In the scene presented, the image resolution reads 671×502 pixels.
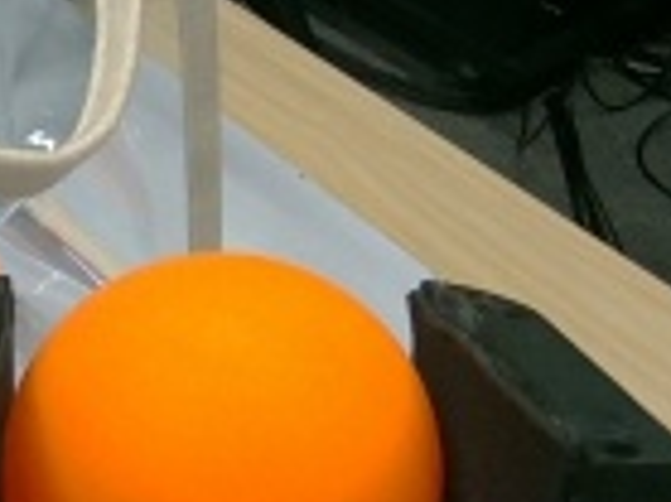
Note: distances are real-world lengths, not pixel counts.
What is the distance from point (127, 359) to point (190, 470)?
0.01 meters

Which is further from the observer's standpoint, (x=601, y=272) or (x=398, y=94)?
(x=398, y=94)

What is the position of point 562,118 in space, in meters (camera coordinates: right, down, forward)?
(0.333, -0.200, 1.706)

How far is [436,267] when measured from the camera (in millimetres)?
447

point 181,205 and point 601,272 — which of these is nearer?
point 181,205

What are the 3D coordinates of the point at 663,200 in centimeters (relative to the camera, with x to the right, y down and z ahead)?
(45.4, -6.9, 161.6)

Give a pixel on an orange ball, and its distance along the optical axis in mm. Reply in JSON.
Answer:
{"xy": [219, 470], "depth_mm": 81}

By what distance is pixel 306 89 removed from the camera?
0.53m

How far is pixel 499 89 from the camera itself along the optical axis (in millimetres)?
1678

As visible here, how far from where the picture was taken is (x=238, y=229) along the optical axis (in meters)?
0.41

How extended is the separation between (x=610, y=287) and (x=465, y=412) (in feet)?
1.25

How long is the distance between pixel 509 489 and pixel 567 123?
165.9 centimetres

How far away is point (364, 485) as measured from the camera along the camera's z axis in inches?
3.35

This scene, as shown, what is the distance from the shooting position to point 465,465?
0.297 feet

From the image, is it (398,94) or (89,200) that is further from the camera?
(398,94)

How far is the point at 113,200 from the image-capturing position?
0.41 m

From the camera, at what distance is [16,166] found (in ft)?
0.52

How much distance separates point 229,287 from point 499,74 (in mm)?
1619
